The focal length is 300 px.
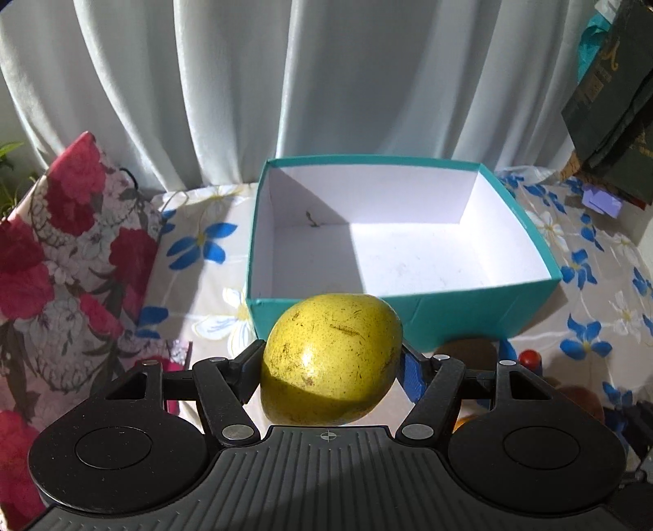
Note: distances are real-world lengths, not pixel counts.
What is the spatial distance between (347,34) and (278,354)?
423mm

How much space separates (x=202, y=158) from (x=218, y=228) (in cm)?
12.8

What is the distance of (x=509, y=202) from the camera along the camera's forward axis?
0.311 meters

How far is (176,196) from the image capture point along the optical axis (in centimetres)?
46.9

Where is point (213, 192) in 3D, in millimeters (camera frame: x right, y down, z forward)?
(-190, -129, 477)

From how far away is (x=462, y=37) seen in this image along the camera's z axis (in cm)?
34.5

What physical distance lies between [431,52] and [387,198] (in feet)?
0.876

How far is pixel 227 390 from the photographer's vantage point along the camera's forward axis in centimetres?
7.9

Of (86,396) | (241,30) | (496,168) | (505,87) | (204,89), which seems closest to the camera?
(86,396)

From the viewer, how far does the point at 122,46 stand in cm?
25.8

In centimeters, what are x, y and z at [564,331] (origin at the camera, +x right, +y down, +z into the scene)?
(31.4, 8.2, 30.7)

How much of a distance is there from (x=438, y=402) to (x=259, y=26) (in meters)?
0.441

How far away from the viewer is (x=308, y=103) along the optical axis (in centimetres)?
40.2

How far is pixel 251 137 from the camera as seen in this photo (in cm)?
42.9

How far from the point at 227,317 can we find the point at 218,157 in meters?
0.263

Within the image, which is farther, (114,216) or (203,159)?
(203,159)

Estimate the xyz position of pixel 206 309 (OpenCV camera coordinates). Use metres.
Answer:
(-0.138, 0.045, 0.330)

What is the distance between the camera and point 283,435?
0.060m

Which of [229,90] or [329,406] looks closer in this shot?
[329,406]

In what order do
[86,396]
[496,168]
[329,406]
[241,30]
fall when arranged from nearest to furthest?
[329,406], [86,396], [241,30], [496,168]

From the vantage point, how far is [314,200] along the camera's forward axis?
0.392 meters

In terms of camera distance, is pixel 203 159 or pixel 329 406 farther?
pixel 203 159

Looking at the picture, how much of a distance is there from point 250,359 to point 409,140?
1.670ft
